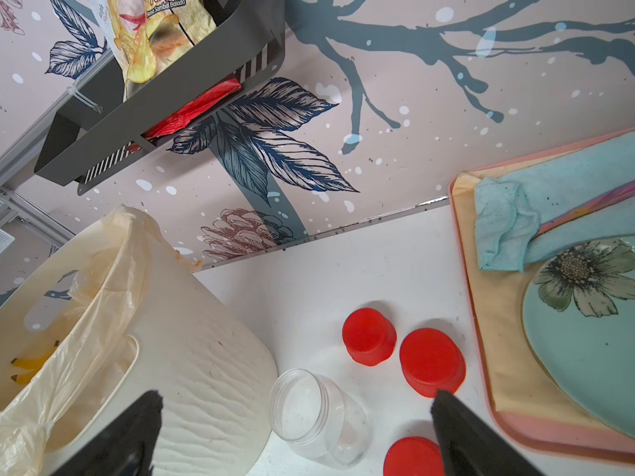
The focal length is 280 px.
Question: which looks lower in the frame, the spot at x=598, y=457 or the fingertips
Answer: the spot at x=598, y=457

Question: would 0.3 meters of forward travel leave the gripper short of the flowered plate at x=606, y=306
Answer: no

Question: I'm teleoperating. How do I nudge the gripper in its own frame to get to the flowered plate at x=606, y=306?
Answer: right by 0.318 meters, down by 0.092 meters and forward by 0.170 meters

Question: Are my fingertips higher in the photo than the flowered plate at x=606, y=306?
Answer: no

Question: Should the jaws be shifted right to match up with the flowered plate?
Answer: yes

